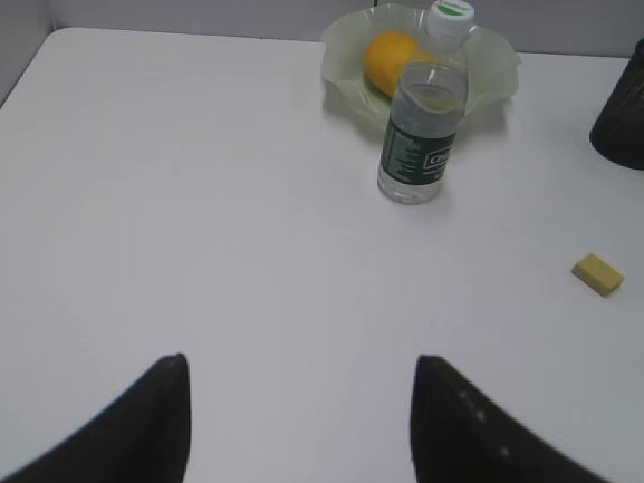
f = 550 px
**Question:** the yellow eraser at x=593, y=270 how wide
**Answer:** Best guess: 0.022 metres.

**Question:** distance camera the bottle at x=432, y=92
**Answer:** Roughly 0.429 metres from the viewpoint.

